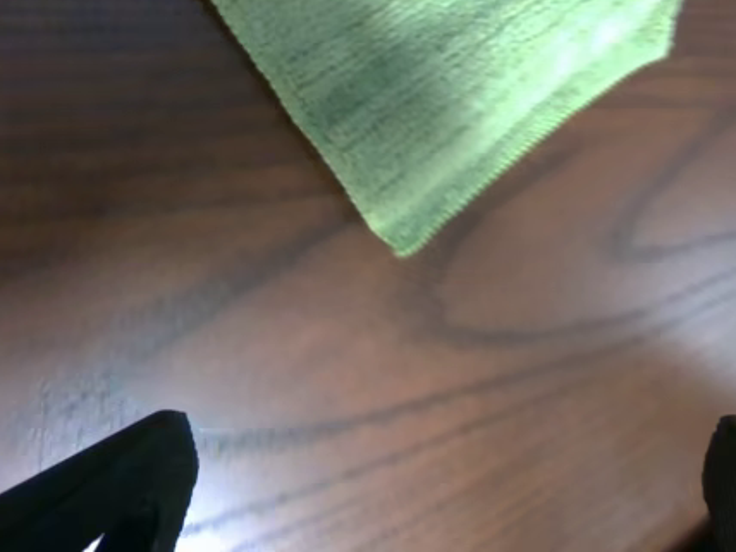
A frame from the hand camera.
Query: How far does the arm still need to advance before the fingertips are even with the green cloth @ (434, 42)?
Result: ~119 mm
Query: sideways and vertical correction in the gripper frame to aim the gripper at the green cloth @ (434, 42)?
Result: left: 3 mm, up: 51 mm
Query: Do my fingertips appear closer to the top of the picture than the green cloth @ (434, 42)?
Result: no
